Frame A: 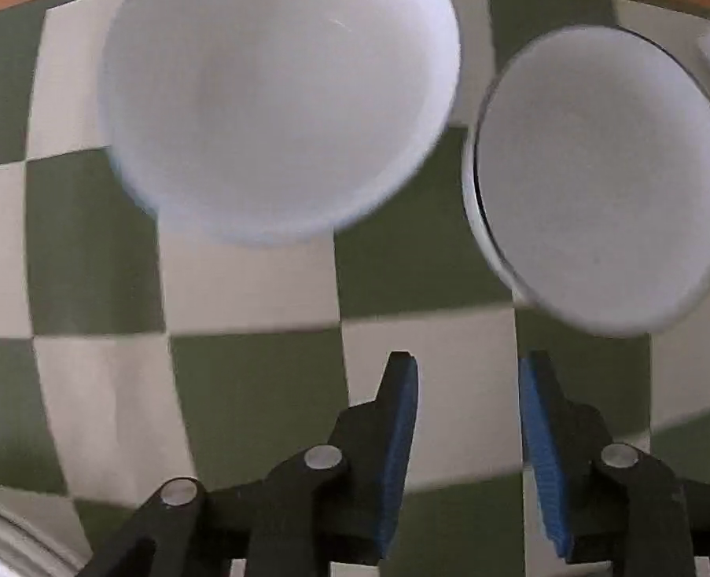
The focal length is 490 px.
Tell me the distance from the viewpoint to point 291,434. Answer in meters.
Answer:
0.194
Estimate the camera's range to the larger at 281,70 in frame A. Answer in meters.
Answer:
0.151
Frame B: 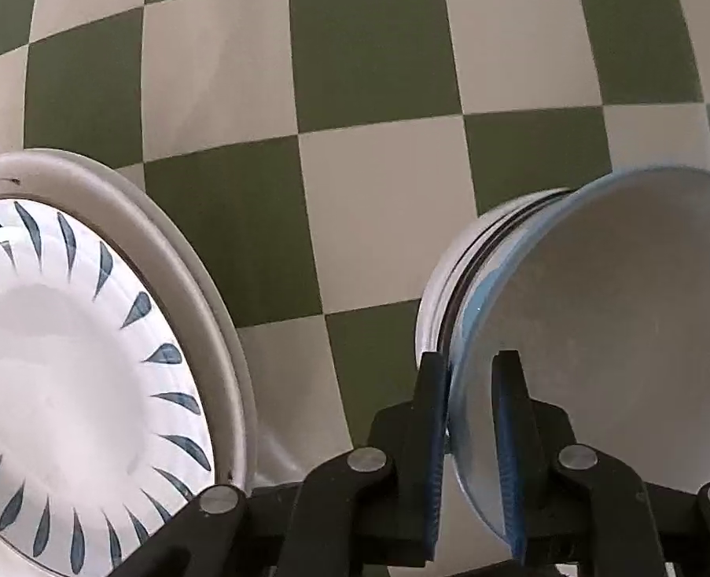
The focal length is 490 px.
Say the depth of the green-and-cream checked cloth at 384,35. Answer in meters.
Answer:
0.195
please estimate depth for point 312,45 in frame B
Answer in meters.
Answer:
0.195
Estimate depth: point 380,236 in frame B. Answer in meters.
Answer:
0.206
